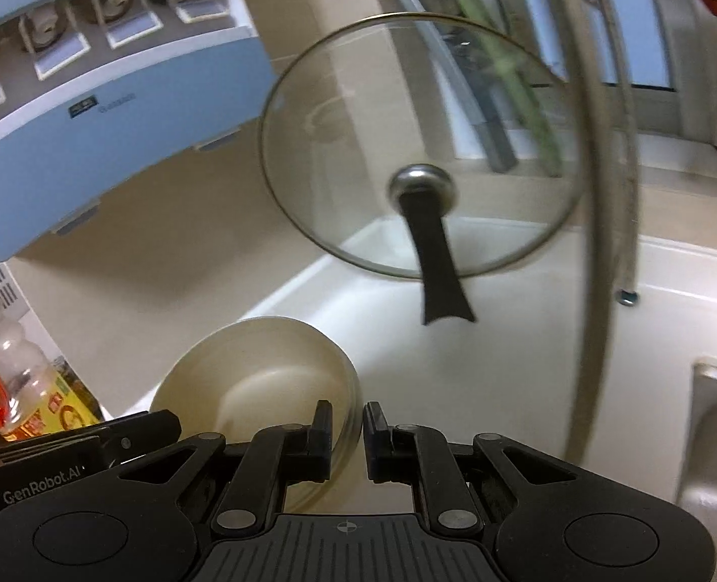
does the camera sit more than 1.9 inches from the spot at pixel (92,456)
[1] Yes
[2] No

1

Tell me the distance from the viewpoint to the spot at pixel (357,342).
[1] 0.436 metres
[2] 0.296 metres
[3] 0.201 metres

1

